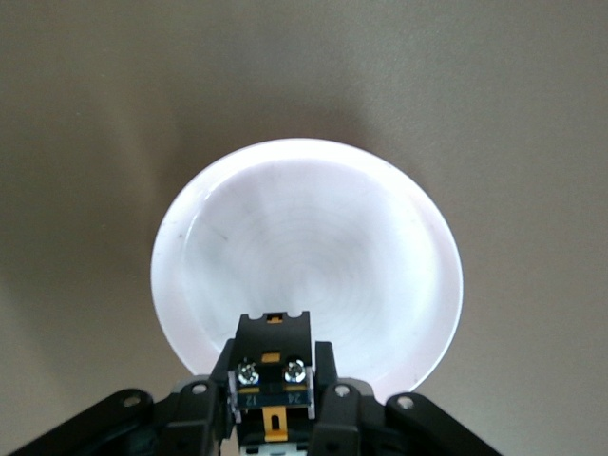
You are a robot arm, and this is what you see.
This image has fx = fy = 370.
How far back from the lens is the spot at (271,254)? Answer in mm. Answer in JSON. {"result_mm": 225}
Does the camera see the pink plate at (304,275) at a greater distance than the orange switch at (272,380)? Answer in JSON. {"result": true}
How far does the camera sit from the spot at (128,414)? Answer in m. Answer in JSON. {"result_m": 0.104}
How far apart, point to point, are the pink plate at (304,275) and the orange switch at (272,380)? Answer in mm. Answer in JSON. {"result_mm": 112}
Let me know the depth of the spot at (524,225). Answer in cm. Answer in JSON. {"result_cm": 20.8}
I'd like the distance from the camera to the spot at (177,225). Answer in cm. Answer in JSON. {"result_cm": 21.8}
